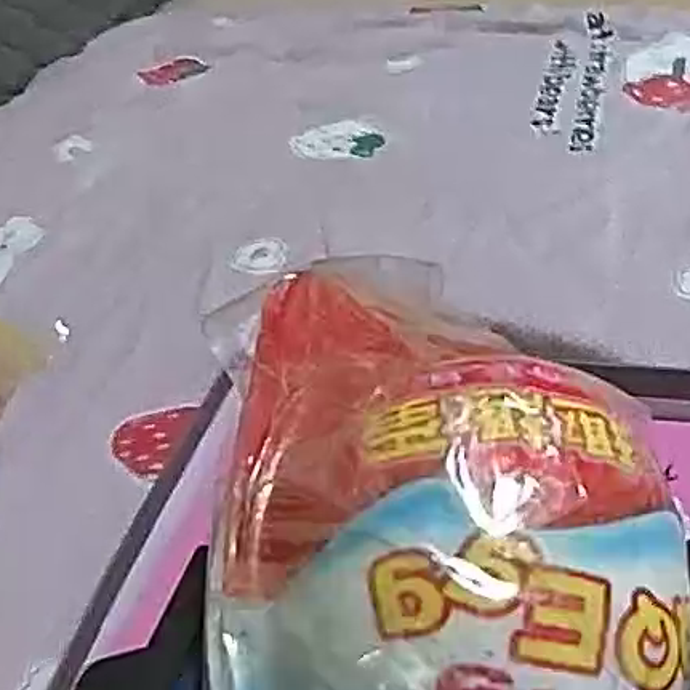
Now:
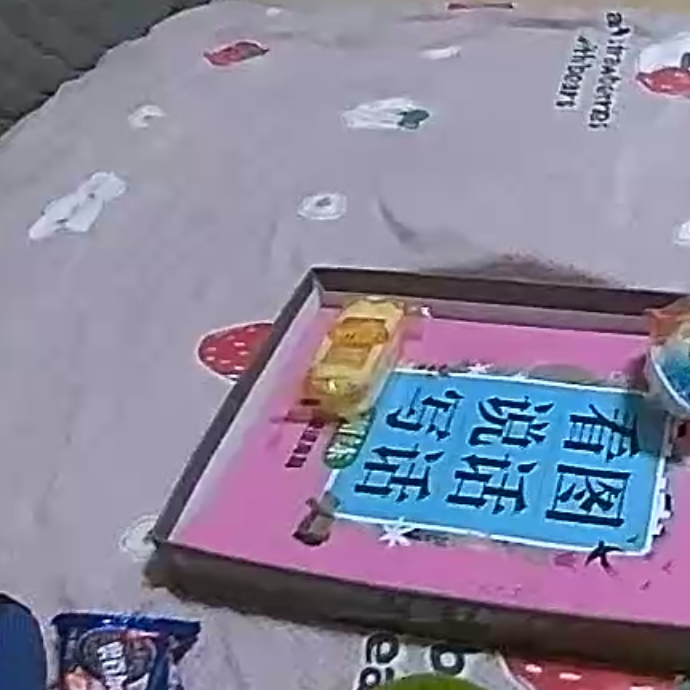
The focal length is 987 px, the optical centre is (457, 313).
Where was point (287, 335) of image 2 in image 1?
[213, 424]
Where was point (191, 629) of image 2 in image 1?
out of view
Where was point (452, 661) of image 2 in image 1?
out of view
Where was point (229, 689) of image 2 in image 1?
out of view
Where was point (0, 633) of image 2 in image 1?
on the gripper
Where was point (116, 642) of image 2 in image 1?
out of view
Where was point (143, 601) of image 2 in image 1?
out of view
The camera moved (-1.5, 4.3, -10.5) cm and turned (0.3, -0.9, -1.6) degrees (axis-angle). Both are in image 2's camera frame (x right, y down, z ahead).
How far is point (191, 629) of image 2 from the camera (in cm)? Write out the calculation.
Match in image 1: out of view, so can't triangulate
Depth ~ 43.4 cm
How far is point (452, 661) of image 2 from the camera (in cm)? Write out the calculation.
Match in image 1: out of view, so can't triangulate
Depth ~ 42.2 cm
